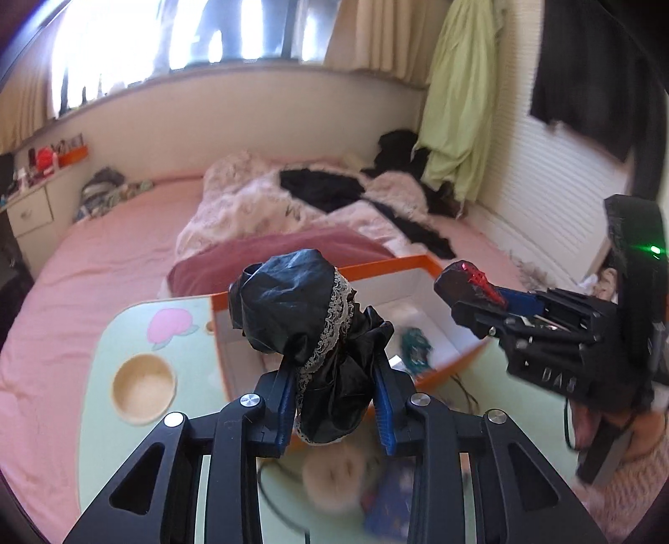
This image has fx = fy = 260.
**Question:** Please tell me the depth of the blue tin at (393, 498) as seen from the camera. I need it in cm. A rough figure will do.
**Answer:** The blue tin at (393, 498) sits about 13 centimetres away.

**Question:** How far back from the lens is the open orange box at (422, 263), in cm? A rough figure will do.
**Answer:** It's roughly 29 centimetres from the lens.

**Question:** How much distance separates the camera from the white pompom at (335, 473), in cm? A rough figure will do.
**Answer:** It's 14 centimetres away.

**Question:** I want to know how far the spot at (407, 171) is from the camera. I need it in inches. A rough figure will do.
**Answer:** 41 inches, roughly.

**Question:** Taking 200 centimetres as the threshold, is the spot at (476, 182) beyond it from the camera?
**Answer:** nope

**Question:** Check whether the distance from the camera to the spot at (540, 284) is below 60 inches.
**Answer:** yep

